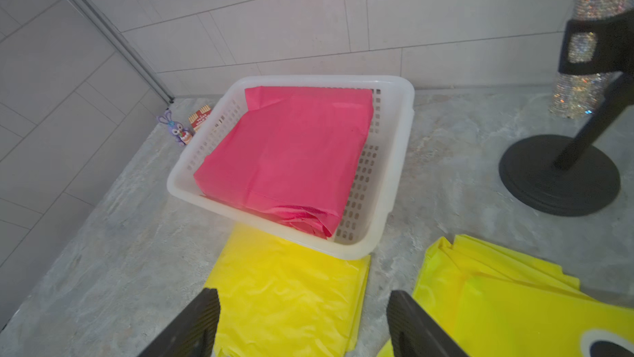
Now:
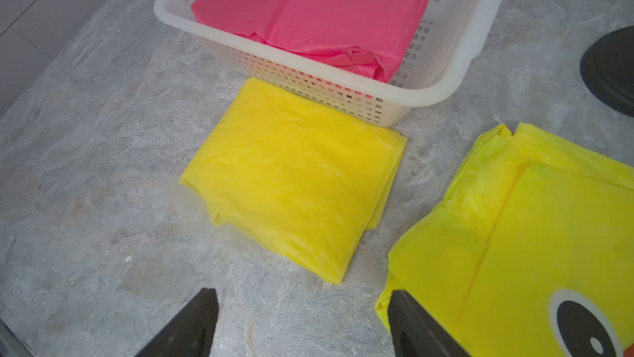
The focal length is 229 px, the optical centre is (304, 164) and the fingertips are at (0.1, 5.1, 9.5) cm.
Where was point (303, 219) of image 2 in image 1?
[290, 347]
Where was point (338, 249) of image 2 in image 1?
out of view
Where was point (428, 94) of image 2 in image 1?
[358, 249]
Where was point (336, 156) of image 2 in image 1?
[314, 281]
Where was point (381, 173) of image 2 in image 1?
[352, 293]
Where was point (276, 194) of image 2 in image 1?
[268, 323]
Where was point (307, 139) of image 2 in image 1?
[289, 267]
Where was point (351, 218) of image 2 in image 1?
[331, 342]
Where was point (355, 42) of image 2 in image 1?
[307, 202]
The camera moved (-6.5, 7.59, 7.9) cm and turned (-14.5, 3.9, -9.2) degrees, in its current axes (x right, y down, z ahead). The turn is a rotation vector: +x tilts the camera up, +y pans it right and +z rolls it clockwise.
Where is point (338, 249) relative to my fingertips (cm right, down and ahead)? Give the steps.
Match in image 1: out of view, so can't triangulate
Depth ≈ 23.6 cm
Right of the camera ≈ 3.5 cm
Down from the camera ≈ 8.1 cm
Offset = (right, down, depth) - fingertips = (3.5, 8.1, 23.6) - (0.1, 5.1, 9.5) = (3.4, 3.0, 14.1) cm
If I closed now, would that point be between the fingertips? no
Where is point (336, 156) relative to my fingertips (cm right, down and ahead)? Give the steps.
Match in image 1: (314, 281)
Lens distortion: small, but non-square pixels can throw off triangulation
Depth ≈ 27.1 cm
Right of the camera = (x - centre x) * depth / focal length = (336 - 304) * 27.1 / 229 = 3.8 cm
Down from the camera = (y - centre y) * depth / focal length = (156 - 164) * 27.1 / 229 = -0.9 cm
Offset = (right, down, depth) - fingertips = (3.8, -0.9, 27.1) - (0.1, 5.1, 9.5) = (3.7, -6.0, 17.6) cm
If I closed now, would that point be between the fingertips? no
